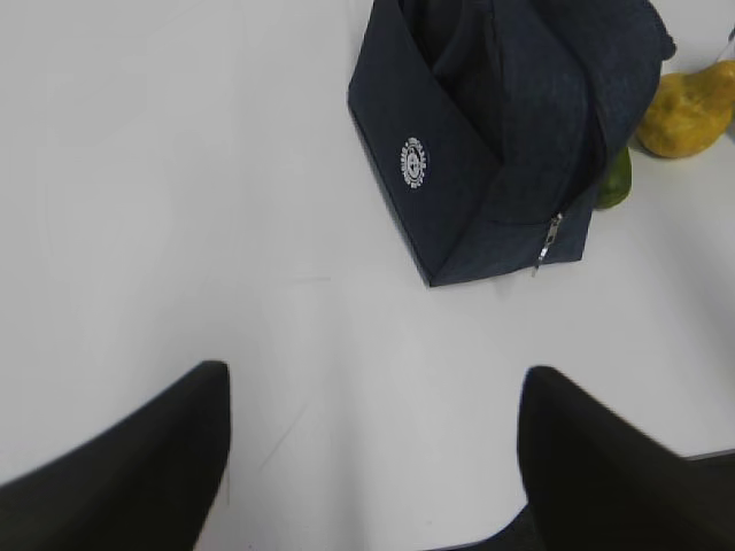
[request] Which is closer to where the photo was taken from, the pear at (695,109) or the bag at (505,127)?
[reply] the bag
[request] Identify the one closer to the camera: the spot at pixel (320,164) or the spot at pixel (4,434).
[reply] the spot at pixel (4,434)
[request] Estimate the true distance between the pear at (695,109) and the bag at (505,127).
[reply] ~0.152 meters
